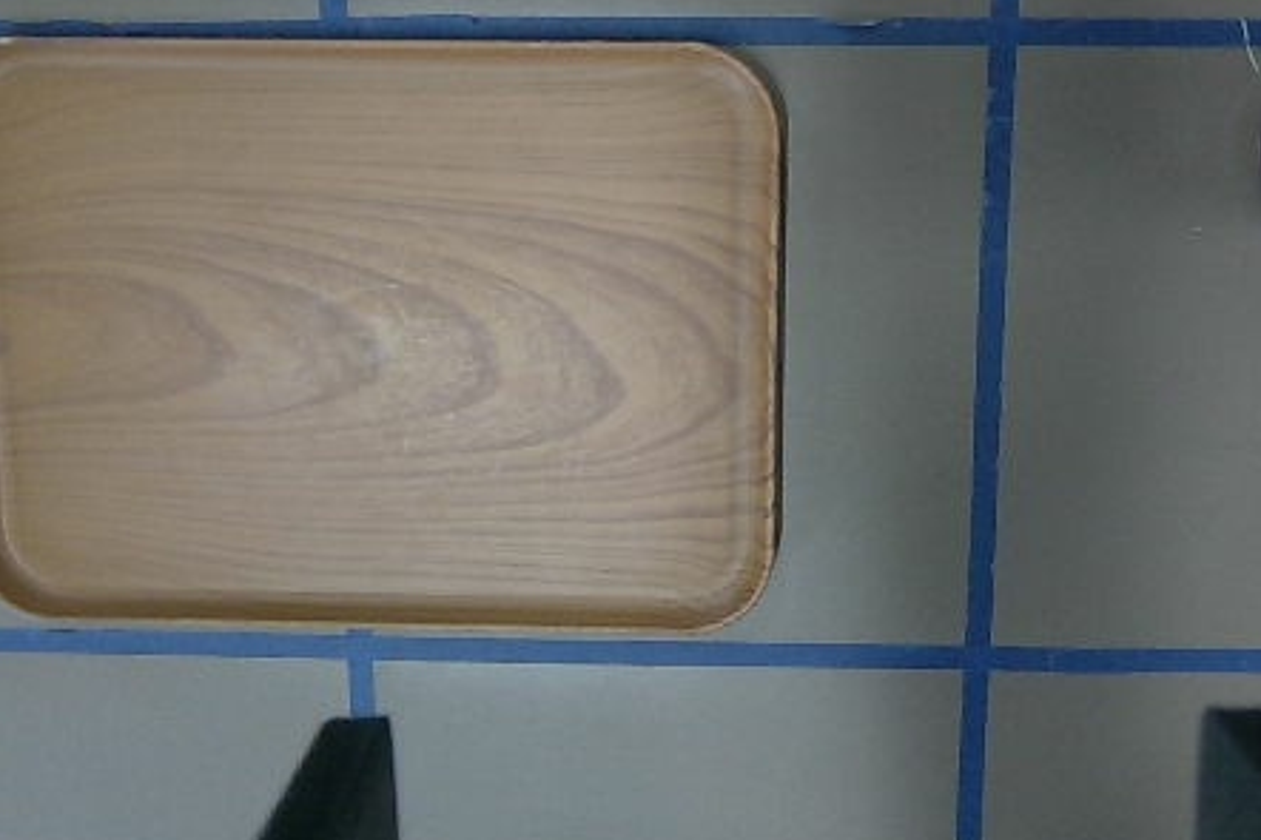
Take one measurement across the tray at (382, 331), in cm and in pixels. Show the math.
True size ≈ 22.5 cm
Edges: (354, 622), (359, 44)
Size in the image = √((359 − 354)² + (622 − 44)²) = 578 px
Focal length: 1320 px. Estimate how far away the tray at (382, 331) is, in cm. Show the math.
Distance = focal length × true size / size in the image = 1320 × 22.5 / 578 = 51.4 cm
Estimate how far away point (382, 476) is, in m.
0.51
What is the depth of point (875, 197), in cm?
48.9
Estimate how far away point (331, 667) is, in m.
0.53
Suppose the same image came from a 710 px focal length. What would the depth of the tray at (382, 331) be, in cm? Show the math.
Distance = focal length × true size / size in the image = 710 × 22.5 / 578 = 27.6 cm
